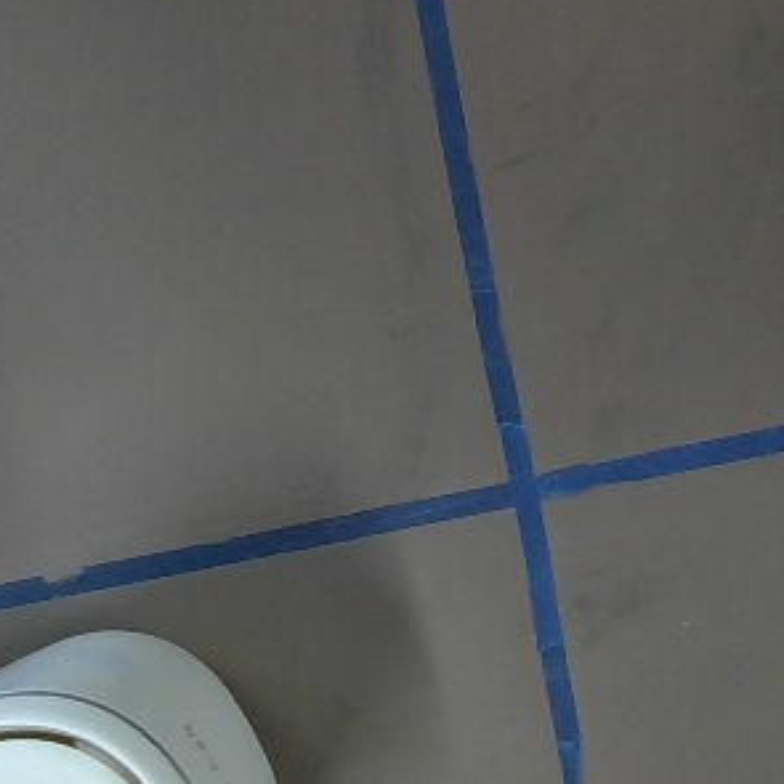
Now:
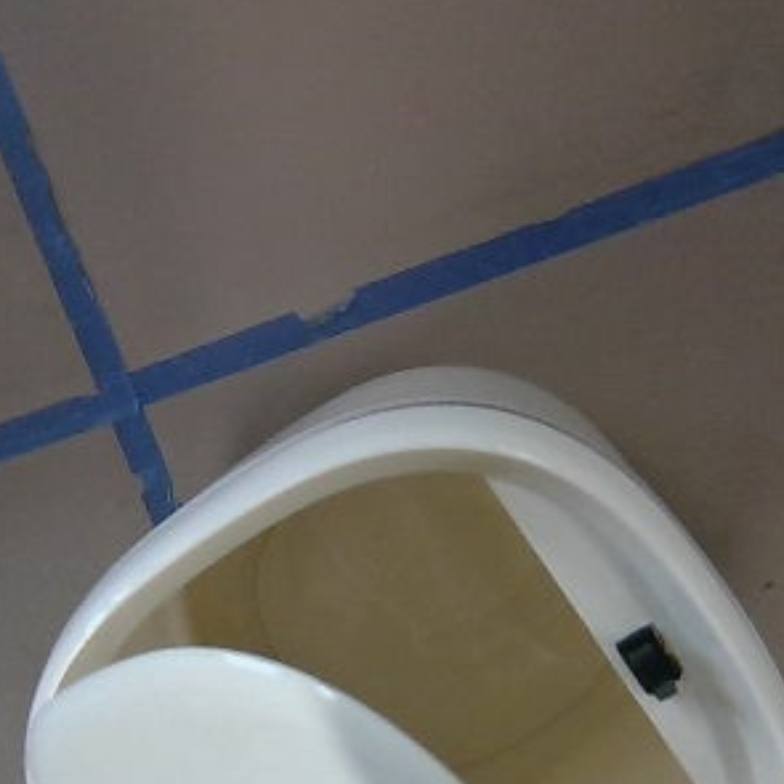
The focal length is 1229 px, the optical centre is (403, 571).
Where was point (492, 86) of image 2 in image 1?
[188, 455]
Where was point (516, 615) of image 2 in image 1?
out of view
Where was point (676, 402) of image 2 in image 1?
[291, 671]
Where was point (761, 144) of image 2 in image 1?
[357, 516]
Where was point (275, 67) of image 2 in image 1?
[46, 421]
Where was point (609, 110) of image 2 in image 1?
[262, 481]
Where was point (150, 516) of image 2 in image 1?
out of view
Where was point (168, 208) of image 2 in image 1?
out of view
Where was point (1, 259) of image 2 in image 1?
out of view
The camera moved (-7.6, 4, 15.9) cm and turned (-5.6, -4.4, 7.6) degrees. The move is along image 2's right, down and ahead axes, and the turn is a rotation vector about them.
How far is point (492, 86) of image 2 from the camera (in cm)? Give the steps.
In image 1: (188, 455)
Lens distortion: small
Without the rotation = (188, 455) rotated by (5.6, 4.4, -7.6) degrees = (260, 358)
Parallax in y = 358 − 86 = 272 px
Pixels from centre = 358 − 571 = -213 px
Depth = (focal length × move down − pixels from centre × move ahead) ÷ parallax = (1229 × 4 − (-213) × 15.9) ÷ 272 = (4916 − (-3386.7)) ÷ 272 = 8302.7 ÷ 272 = 30.5 cm
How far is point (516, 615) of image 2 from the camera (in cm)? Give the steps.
In image 1: out of view, so can't triangulate
Depth ≈ 33.5 cm
